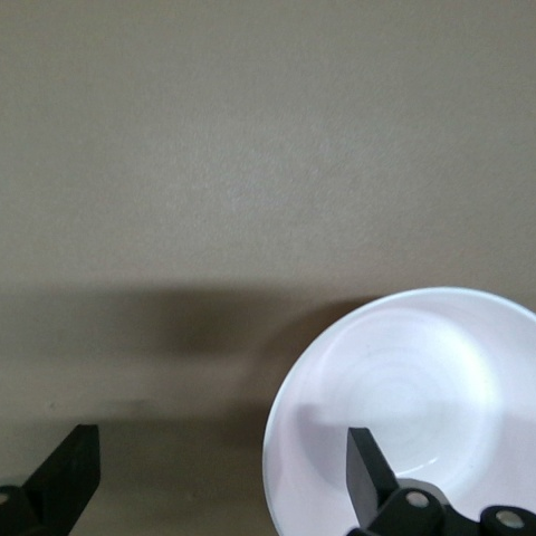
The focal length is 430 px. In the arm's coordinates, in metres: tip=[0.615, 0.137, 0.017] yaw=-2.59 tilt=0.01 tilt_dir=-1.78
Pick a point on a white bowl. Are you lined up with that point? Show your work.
White bowl: pixel (479, 404)
Spot straight below the gripper: (227, 412)
Gap right in the image ≈ 0.111 m
Gap up in the image ≈ 0.001 m
Image right, in the arm's axes = (cos(yaw), sin(yaw)) = (cos(-2.59), sin(-2.59)) = (-0.852, -0.524)
Image up, in the arm's axes = (-sin(yaw), cos(yaw)) = (0.524, -0.852)
Move = gap right · image right + gap up · image up = 0.111 · (-0.852, -0.524) + 0.001 · (0.524, -0.852) = (-0.094, -0.059) m
New position = tip + move = (0.615, 0.137) + (-0.094, -0.059) = (0.521, 0.078) m
Length of the move = √((-0.094)² + (-0.059)²) = 0.111 m
Lined up (within 0.02 m)? 0.111 ≥ 0.02, so no
